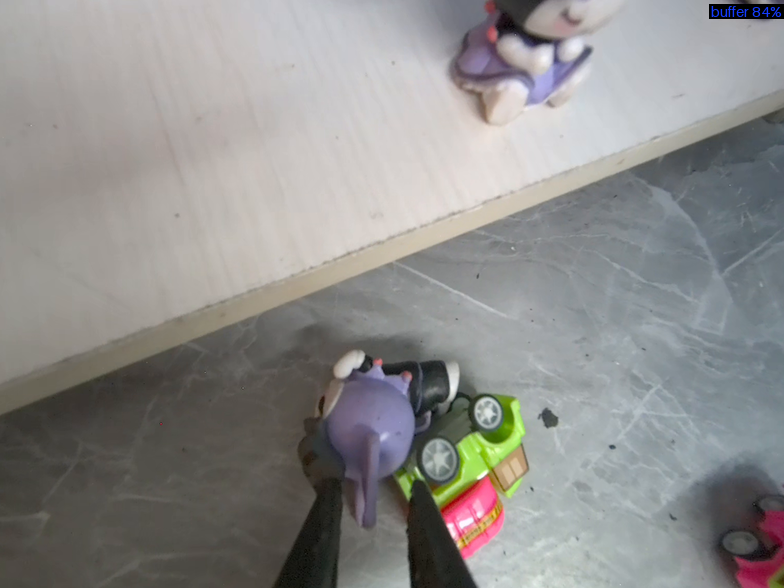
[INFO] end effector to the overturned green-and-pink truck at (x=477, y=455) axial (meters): 0.019
